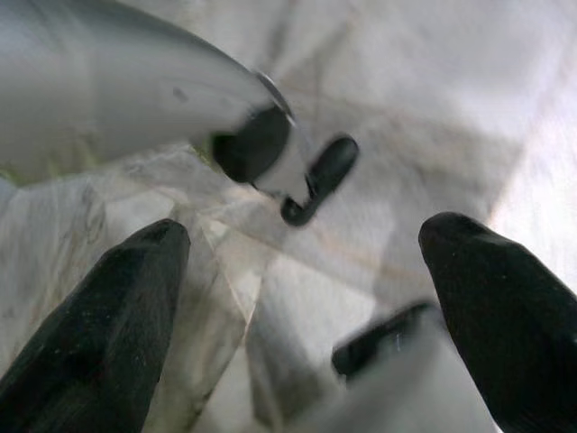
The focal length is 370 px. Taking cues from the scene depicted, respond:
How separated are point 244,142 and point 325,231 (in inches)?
14.57

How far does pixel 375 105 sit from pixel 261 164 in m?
0.367

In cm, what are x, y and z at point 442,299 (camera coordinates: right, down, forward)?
(3.9, 2.2, 9.3)

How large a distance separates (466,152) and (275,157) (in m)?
0.364

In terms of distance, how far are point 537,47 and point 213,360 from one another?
30.74 inches

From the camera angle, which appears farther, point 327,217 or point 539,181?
point 327,217

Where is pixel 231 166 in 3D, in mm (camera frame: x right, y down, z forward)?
(-52, -43, 329)

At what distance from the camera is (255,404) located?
687mm

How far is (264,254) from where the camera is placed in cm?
70.5

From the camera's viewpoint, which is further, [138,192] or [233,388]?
[138,192]

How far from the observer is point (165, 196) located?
33.04 inches

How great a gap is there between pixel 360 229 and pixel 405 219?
3.01 inches

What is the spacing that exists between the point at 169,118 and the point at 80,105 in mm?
56

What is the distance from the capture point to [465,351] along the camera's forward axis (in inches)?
3.23

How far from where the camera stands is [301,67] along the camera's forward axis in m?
0.705

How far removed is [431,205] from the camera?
23.12 inches

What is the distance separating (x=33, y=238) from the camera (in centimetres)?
104.1

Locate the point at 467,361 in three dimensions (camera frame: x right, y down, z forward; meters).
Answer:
(0.040, 0.033, 0.082)

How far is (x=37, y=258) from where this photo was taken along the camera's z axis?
102.6 centimetres

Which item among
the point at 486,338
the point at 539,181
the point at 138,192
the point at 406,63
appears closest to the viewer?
the point at 486,338

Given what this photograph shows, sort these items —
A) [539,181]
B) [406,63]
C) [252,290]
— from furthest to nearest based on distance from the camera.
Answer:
[252,290] > [406,63] > [539,181]

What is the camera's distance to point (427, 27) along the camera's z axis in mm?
611

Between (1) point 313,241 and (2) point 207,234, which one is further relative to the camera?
(2) point 207,234
